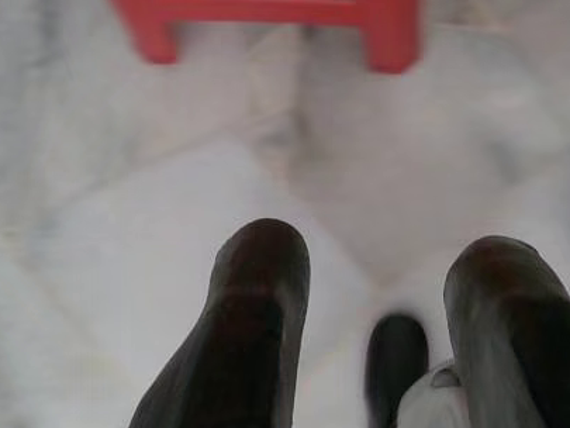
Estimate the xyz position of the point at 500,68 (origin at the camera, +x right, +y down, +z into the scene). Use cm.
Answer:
(25.0, -17.0, 65.1)

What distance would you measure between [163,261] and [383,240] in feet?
0.831

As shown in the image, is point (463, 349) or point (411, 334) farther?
point (411, 334)

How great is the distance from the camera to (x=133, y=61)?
27.84 inches

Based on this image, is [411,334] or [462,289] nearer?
[462,289]

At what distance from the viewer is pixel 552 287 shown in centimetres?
7.8

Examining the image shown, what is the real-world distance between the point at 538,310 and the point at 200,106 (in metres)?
0.645

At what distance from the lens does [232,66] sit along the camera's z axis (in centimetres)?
68.8

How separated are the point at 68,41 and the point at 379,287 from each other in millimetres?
480

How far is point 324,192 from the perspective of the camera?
657 mm

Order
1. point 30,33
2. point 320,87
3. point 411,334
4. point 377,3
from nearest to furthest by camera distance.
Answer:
point 377,3, point 411,334, point 320,87, point 30,33

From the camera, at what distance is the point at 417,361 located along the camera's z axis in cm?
59.1

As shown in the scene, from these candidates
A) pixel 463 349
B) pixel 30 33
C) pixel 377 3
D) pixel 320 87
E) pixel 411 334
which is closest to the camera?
pixel 463 349

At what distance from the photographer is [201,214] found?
26.47 inches

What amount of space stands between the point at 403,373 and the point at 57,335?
39.9cm

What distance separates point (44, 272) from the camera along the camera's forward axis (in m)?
0.691

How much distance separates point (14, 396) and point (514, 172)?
63.1 cm

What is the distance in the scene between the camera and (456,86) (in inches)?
25.66

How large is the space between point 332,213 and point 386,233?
0.213ft

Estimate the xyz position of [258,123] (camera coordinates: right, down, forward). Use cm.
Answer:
(-3.0, -10.5, 67.6)

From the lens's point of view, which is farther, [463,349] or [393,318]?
[393,318]

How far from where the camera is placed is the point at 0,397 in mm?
684

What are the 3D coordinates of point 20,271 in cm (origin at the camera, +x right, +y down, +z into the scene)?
(-30.8, 6.7, 69.5)
